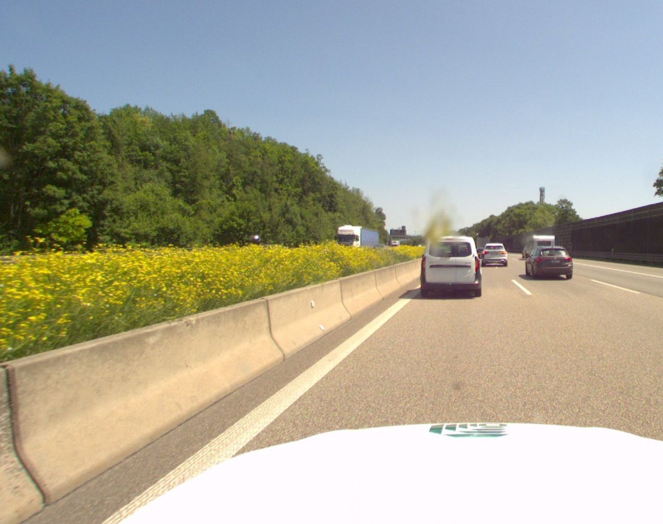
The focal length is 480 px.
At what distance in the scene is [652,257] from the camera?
30.8 metres

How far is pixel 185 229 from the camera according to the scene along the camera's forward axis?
4312cm

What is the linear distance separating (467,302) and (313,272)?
480 cm

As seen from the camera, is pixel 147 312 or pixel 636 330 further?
pixel 636 330

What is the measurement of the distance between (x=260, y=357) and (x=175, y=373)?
57.9 inches

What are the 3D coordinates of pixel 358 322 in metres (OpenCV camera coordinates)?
(0.60, 1.17, 9.56)

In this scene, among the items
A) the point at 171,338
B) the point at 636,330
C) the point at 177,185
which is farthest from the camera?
the point at 177,185

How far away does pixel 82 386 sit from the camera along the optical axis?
3.91 meters

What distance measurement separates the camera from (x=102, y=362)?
4.08 meters

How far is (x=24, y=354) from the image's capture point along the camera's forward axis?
3958 millimetres

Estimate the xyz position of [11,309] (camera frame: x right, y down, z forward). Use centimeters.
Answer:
(-200, 29, 385)

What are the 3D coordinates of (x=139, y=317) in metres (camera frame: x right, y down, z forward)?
(-1.51, 0.45, 4.63)

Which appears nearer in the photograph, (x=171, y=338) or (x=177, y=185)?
(x=171, y=338)

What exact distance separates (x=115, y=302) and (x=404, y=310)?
24.5 feet

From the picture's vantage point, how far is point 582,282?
666 inches

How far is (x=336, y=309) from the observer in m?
9.63

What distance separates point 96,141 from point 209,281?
116 ft

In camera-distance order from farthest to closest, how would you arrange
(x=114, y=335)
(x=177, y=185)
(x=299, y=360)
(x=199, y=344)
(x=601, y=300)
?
(x=177, y=185) > (x=601, y=300) > (x=299, y=360) > (x=199, y=344) > (x=114, y=335)

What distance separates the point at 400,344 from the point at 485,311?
3.96m

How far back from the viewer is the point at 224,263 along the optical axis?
689cm

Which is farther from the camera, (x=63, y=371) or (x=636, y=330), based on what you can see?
(x=636, y=330)

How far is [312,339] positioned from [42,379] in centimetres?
455

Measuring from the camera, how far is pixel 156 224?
138 ft
